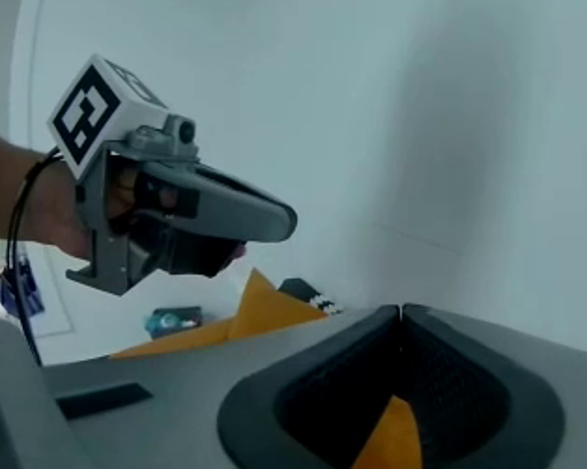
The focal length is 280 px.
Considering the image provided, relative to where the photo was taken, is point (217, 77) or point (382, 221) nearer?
point (382, 221)

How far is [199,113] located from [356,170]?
1.084 metres

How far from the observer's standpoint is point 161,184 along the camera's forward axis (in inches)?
7.33

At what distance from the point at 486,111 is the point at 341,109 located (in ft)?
1.302

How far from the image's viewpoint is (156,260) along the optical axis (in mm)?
222

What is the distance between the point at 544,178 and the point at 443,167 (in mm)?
181

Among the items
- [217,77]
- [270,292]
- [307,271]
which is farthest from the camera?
[217,77]

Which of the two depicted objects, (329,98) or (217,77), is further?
(217,77)

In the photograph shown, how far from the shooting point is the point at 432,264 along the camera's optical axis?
20.17 inches

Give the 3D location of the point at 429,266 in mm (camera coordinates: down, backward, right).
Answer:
(73, -522, 260)

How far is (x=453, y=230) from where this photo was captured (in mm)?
450

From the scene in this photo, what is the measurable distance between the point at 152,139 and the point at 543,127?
44.7 centimetres

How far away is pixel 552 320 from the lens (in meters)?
0.316

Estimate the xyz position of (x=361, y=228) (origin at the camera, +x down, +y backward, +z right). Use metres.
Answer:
(-0.011, -0.692, 0.164)

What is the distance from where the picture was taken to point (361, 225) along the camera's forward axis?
68.9cm

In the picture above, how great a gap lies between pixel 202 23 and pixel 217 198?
4.990 feet

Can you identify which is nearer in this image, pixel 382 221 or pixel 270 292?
pixel 382 221

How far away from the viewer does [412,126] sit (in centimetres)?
47.6

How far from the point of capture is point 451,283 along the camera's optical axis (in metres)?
0.481

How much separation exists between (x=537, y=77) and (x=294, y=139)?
2.411ft

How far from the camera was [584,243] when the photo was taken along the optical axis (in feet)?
0.822

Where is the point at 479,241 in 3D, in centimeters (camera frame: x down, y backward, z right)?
(2.6, -40.7, 30.3)

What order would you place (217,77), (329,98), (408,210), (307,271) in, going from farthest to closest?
1. (217,77)
2. (307,271)
3. (329,98)
4. (408,210)
